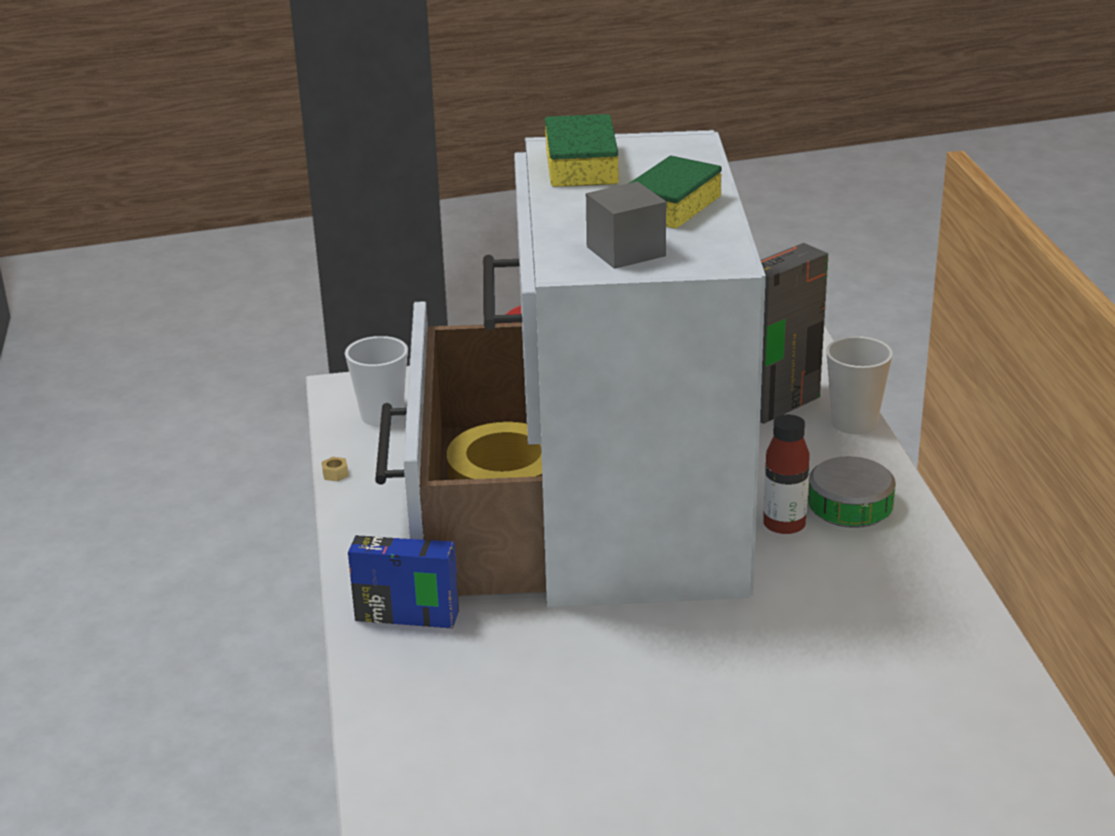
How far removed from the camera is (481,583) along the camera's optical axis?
1.605m

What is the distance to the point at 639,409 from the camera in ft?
4.927

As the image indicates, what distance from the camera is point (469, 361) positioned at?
6.004ft

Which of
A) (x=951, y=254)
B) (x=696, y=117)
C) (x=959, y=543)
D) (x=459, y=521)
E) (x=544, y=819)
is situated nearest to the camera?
(x=544, y=819)

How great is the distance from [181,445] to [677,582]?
2146 millimetres

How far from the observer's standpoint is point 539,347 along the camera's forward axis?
1467 mm

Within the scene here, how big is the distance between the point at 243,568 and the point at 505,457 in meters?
1.501

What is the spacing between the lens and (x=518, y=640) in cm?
156.3

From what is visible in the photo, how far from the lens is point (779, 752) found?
56.11 inches

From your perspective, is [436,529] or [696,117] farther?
[696,117]

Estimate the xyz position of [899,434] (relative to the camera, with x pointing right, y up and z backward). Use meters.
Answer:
(0.695, -0.033, -3.516)

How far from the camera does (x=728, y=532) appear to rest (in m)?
1.571

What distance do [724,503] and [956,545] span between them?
0.879 ft

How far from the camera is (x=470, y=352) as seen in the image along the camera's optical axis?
1825 millimetres

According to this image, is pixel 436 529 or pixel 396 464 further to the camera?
pixel 396 464

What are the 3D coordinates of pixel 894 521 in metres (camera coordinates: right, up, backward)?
(0.333, -0.102, -1.712)

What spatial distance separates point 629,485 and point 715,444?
0.086 metres
